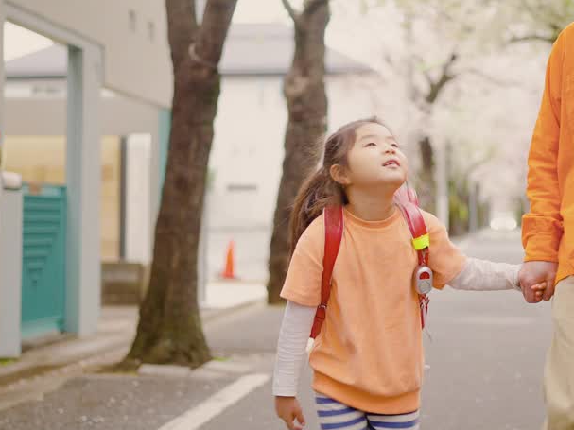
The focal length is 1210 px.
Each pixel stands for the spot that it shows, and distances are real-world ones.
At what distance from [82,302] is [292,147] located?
622cm

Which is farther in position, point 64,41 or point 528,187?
point 64,41

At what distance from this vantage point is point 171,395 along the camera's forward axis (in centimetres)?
875

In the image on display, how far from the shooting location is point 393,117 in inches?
1758

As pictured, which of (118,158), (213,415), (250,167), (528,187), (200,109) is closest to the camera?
(528,187)

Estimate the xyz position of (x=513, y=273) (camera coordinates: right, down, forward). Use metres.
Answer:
(0.72, 0.19, 3.84)

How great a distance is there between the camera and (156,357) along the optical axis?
1020cm

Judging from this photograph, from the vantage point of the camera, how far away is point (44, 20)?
38.9ft

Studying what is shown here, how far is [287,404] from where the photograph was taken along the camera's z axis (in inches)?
149

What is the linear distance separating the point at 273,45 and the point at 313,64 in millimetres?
31567

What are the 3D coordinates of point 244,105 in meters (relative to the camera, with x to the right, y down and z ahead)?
(-1.61, -4.17, 46.11)

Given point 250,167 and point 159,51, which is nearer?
point 159,51

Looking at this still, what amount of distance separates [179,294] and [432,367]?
7.34ft

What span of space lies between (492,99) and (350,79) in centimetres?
1133

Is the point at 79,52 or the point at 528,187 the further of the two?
the point at 79,52

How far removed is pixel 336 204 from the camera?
154 inches

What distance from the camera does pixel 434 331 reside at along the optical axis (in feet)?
44.2

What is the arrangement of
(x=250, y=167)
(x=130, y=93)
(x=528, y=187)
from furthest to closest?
(x=250, y=167), (x=130, y=93), (x=528, y=187)

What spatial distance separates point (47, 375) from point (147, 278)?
8312mm

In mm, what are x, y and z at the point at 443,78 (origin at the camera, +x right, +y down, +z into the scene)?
(5853, -5078, 44876)

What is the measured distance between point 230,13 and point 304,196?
6.59m

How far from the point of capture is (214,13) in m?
10.3

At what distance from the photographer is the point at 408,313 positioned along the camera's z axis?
384cm
